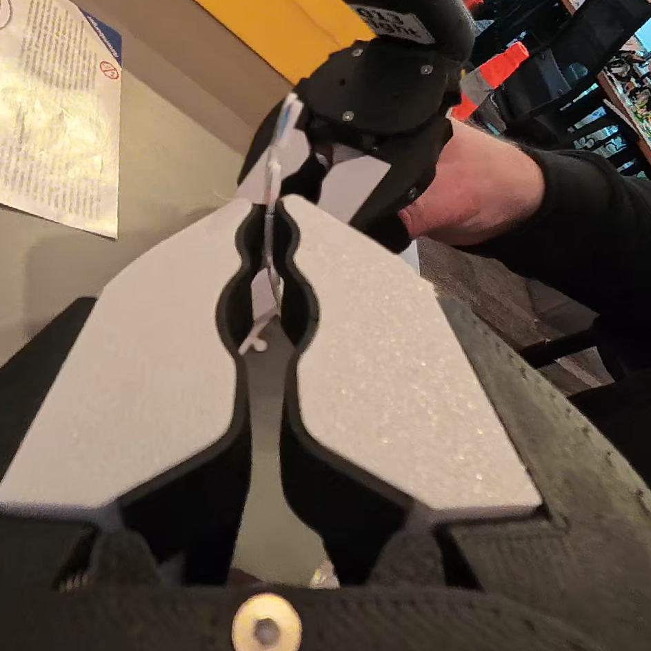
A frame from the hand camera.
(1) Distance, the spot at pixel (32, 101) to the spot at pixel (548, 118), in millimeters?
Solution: 2878 mm
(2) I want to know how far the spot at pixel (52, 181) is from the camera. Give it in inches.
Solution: 8.9 in
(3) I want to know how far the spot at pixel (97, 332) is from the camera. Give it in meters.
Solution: 0.085 m
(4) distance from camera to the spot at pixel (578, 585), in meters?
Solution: 0.063 m
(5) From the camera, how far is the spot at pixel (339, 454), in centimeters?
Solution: 7.2 cm
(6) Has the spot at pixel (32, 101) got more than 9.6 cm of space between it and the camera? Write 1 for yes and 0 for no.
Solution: 1
